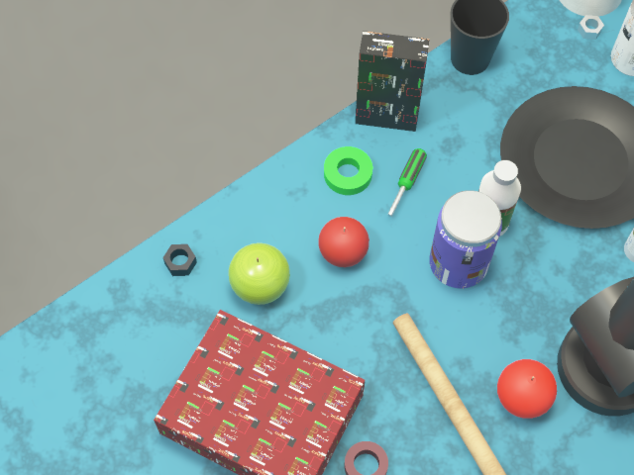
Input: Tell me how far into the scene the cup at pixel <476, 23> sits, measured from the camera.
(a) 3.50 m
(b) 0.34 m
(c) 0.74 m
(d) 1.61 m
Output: (d) 1.61 m
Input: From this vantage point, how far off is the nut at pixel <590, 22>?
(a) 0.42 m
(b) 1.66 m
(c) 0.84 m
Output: (b) 1.66 m
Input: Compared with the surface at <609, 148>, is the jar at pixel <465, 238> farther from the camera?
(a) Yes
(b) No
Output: (b) No
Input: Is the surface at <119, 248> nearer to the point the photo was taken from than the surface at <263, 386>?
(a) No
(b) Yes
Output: (a) No
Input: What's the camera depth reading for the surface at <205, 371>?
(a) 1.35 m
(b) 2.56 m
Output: (a) 1.35 m
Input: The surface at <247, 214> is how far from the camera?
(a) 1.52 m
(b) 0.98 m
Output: (a) 1.52 m
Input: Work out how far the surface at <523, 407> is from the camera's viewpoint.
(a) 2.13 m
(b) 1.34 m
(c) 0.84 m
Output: (b) 1.34 m
